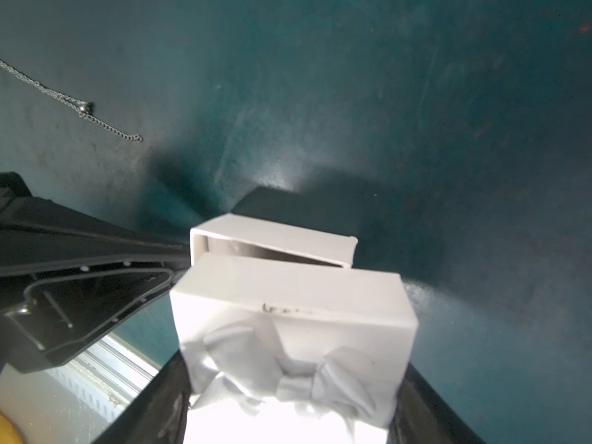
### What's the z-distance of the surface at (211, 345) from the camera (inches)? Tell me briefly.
Looks like 2.9 inches.

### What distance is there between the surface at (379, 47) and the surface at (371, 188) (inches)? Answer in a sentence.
It's about 2.0 inches.

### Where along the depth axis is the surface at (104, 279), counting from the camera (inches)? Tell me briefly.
Depth: 4.7 inches.

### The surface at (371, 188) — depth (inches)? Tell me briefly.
4.5 inches.

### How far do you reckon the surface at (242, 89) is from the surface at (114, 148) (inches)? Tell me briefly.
Somewhere around 4.0 inches.

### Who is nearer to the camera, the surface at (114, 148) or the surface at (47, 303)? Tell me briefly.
Looks like the surface at (47, 303).

